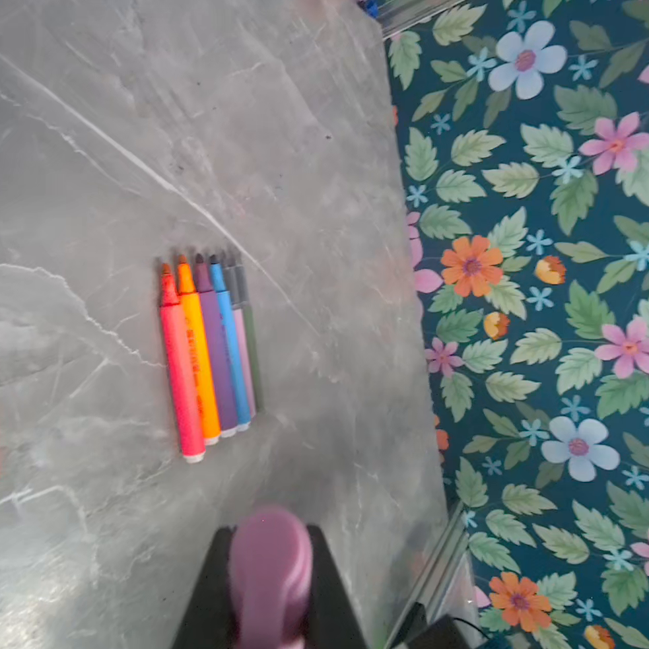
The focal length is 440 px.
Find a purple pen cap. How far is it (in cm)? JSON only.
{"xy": [269, 555], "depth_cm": 7.3}
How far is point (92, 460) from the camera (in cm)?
25.1
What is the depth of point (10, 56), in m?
0.23
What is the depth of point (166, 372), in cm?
29.5
